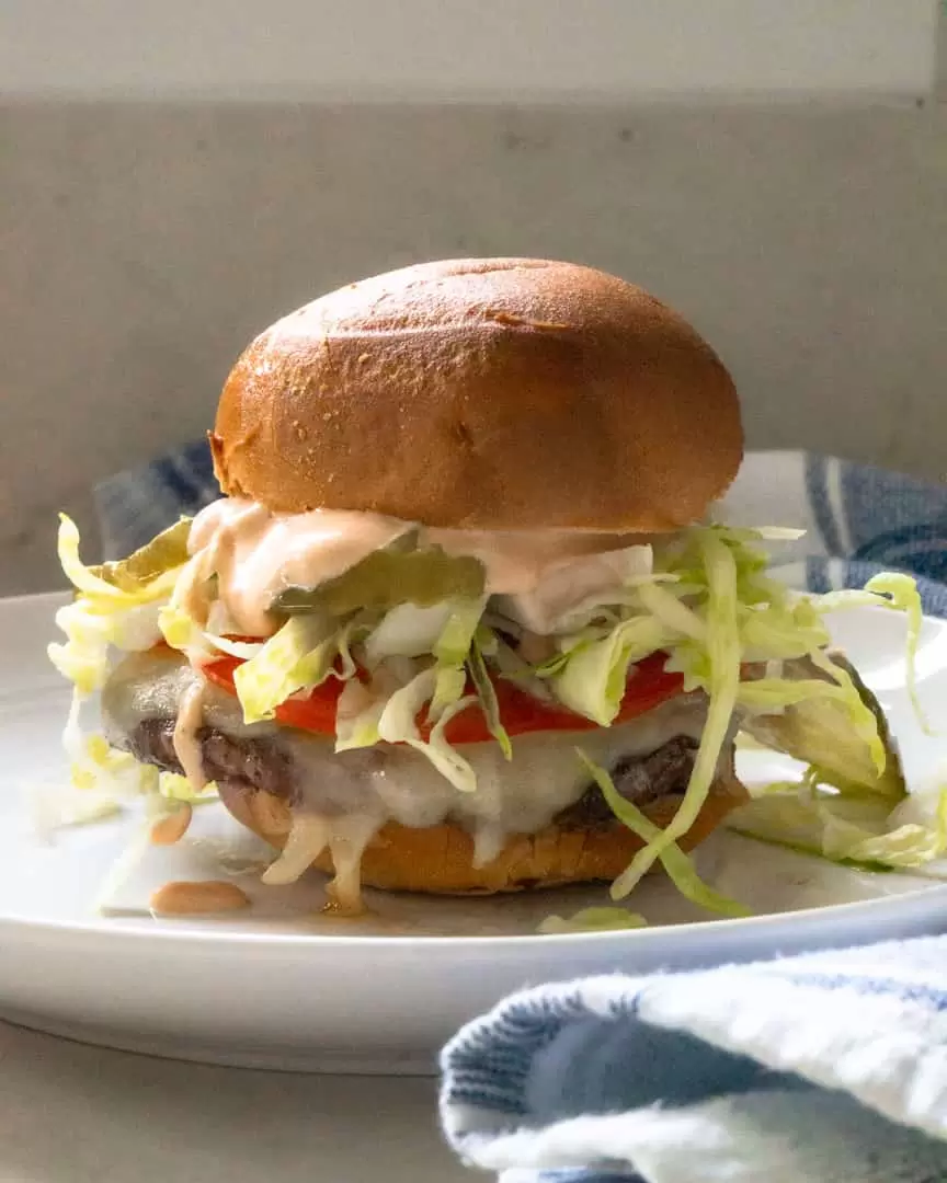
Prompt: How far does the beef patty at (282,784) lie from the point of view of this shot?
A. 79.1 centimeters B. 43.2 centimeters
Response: B. 43.2 centimeters

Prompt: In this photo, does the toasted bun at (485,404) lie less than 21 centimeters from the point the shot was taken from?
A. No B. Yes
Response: A. No

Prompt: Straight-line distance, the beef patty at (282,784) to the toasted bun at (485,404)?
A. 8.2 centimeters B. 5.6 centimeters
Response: A. 8.2 centimeters

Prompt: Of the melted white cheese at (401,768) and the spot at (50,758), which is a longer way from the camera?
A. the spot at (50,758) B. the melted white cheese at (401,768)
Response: A. the spot at (50,758)

